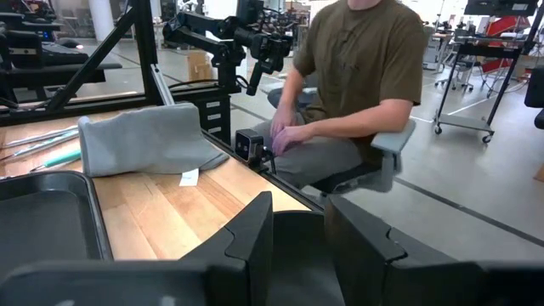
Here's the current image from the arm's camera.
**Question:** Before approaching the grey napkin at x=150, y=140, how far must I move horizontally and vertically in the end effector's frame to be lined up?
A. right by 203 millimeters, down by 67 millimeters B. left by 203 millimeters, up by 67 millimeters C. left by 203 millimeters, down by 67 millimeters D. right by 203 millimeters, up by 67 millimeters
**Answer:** C

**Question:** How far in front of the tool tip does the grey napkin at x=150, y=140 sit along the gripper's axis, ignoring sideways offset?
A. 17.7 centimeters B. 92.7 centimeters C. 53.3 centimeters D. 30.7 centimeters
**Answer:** D

